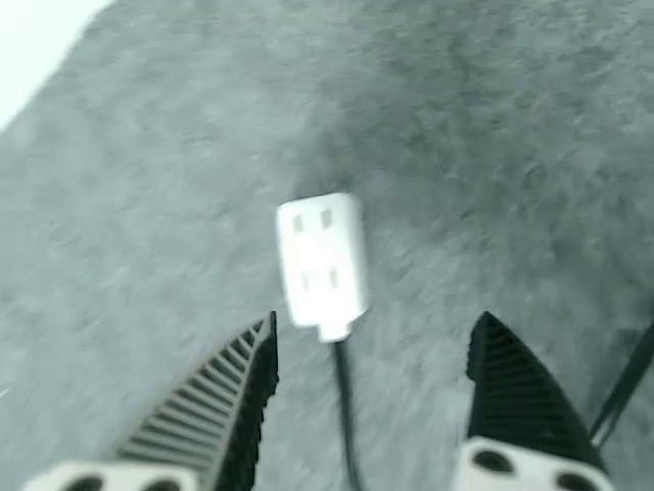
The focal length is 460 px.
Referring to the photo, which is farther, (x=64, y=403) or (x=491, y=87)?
(x=64, y=403)

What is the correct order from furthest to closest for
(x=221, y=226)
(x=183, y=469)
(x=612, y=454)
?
(x=221, y=226), (x=612, y=454), (x=183, y=469)

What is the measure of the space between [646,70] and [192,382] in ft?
0.634

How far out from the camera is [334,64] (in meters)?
0.216

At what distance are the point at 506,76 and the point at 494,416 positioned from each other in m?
0.150

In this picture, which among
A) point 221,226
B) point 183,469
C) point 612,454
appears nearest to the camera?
point 183,469

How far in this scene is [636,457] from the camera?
16.6 cm

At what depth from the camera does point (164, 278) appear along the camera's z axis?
25.5cm

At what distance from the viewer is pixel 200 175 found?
243mm

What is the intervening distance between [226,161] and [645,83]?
7.19 inches

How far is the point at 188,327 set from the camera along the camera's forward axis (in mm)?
252

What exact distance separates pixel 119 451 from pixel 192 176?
18.2 cm

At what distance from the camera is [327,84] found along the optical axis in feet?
0.714

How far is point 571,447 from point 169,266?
215mm

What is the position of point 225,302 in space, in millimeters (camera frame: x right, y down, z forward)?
(-48, 31, 243)

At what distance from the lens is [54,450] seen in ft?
0.954

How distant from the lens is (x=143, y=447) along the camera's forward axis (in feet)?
0.263

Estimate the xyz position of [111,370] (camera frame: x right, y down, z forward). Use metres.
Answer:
(-0.119, 0.074, 0.271)

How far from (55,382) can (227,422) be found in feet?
0.824

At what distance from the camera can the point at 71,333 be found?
0.279 metres

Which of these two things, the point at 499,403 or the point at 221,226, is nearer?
the point at 499,403

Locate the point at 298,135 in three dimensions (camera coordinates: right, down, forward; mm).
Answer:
(-8, -52, 225)

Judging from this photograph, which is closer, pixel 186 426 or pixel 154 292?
pixel 186 426
